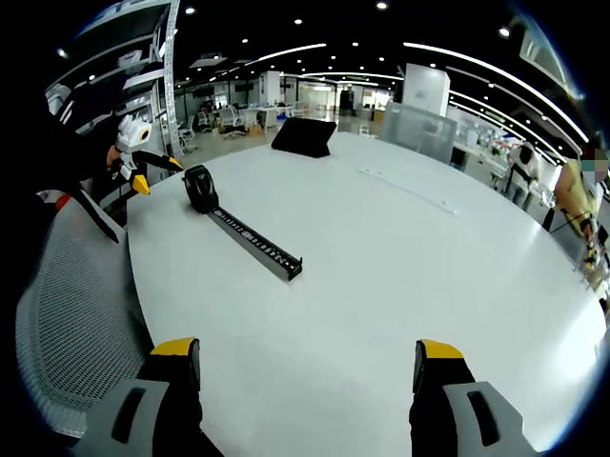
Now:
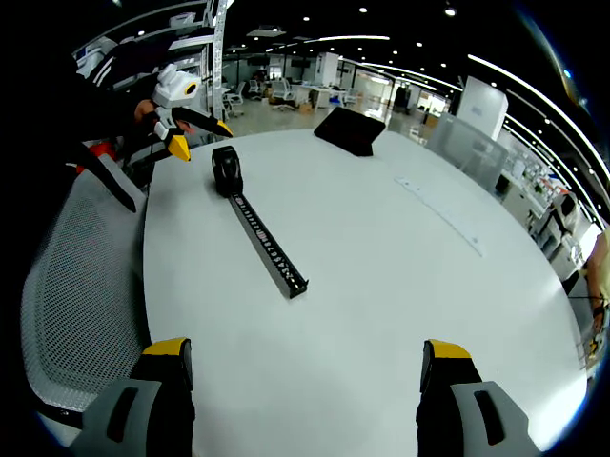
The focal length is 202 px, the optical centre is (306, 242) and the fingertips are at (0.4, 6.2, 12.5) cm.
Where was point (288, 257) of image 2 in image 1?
[277, 246]
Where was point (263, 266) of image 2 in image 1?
[254, 259]
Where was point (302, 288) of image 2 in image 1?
[297, 268]
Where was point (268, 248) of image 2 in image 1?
[256, 244]
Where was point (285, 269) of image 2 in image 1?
[277, 256]
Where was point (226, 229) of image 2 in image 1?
[210, 239]
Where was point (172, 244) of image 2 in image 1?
[160, 261]
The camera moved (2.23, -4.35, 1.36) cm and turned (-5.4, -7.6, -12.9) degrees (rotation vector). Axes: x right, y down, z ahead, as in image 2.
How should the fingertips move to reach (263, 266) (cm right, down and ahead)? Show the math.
Match in image 1: (254, 259)
Lens distortion: small
With the camera's turn undone = (254, 259) rotated by (5.4, 7.6, 12.9) degrees = (281, 231)
Shift in y = 231 - 266 = -35 px
Pixels from centre = 231 - 242 = -11 px
Depth = (focal length × move down - pixels from centre × move ahead) / shift = (202 × (-4.35) - (-11) × 1.36) / (-35) = (-878.7 - (-14.96)) / (-35) = -863.74 / (-35) = 24.7 cm
Right of the camera = (x - centre x) × depth / focal length = (263 - 306) × 24.7 / 202 = -5.3 cm
Down from the camera = (y - centre y) × depth / focal length = (266 - 242) × 24.7 / 202 = 2.9 cm
From the fingertips = (right, down, depth) - fingertips = (-5.3, 2.9, 24.7) - (0.4, 6.2, 12.5) = (-5.7, -3.3, 12.2) cm
Is that point where the fingertips would close? no
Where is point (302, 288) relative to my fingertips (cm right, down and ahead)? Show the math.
Match in image 1: (297, 268)
Lens distortion: small
With the camera's turn undone = (297, 268) rotated by (5.4, 7.6, 12.9) degrees = (320, 249)
Shift in y = 249 - 288 = -39 px
Pixels from centre = 249 - 242 = 7 px
Depth = (focal length × move down - pixels from centre × move ahead) / shift = (202 × (-4.35) - 7 × 1.36) / (-39) = (-878.7 - 9.52) / (-39) = -888.22 / (-39) = 22.8 cm
Right of the camera = (x - centre x) × depth / focal length = (302 - 306) × 22.8 / 202 = -0.5 cm
Down from the camera = (y - centre y) × depth / focal length = (288 - 242) × 22.8 / 202 = 5.2 cm
From the fingertips = (right, down, depth) - fingertips = (-0.5, 5.2, 22.8) - (0.4, 6.2, 12.5) = (-0.9, -1.0, 10.3) cm
Is that point where the fingertips would close? no
